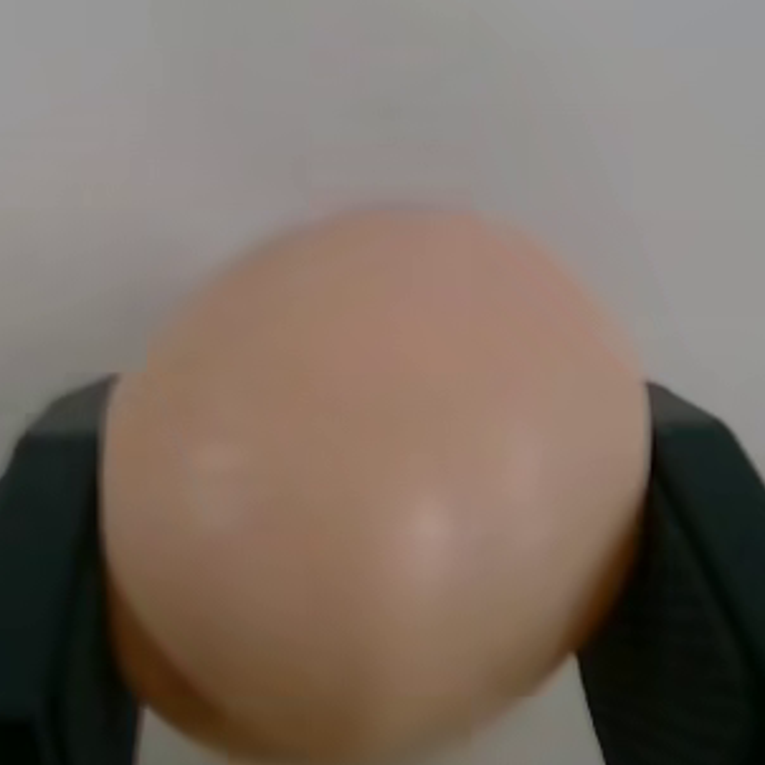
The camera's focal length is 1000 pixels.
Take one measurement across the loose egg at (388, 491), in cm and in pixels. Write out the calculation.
Real span ≈ 3.8 cm
Opposite edges: (102, 491), (642, 491)
Span in the image = 642 - 102 = 540 px
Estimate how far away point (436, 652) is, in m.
0.063
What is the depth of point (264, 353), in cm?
6.6
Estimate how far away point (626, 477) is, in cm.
7.0
